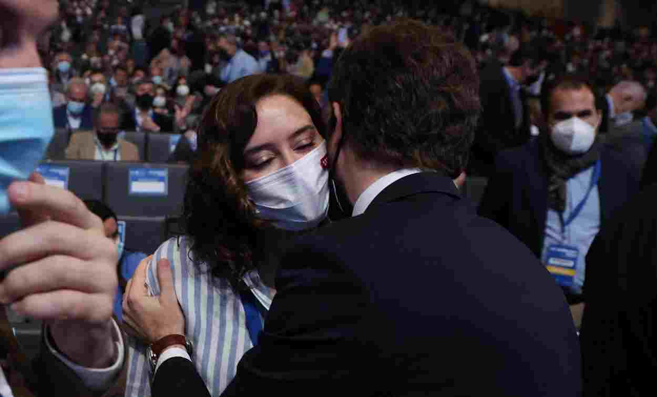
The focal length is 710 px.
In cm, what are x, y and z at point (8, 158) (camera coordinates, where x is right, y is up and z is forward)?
(-29, 4, 64)

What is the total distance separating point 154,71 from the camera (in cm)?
1116

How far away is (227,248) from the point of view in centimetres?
157

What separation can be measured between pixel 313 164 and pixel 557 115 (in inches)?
81.9

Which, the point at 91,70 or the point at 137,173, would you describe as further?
the point at 91,70

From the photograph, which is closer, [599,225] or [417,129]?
[417,129]

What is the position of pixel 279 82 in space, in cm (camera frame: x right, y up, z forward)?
(-12, 27, 168)

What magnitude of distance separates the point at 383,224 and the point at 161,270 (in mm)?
528

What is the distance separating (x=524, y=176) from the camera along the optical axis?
320cm

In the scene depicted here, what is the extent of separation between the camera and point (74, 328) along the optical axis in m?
0.78

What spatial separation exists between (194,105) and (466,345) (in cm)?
784

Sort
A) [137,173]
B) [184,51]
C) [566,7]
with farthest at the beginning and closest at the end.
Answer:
[566,7], [184,51], [137,173]

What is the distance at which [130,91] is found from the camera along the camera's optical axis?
10336 millimetres

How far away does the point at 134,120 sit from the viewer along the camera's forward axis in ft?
27.6

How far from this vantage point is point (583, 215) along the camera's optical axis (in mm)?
3172

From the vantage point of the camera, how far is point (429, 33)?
1.41 m

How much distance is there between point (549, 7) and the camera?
2947 centimetres

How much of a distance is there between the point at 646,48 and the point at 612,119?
14.5 meters

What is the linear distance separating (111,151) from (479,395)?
18.8 ft

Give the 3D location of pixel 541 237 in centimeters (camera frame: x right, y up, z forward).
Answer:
(95, -17, 315)

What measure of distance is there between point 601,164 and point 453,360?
7.98ft

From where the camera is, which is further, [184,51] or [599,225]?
[184,51]

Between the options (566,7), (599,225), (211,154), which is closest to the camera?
(211,154)
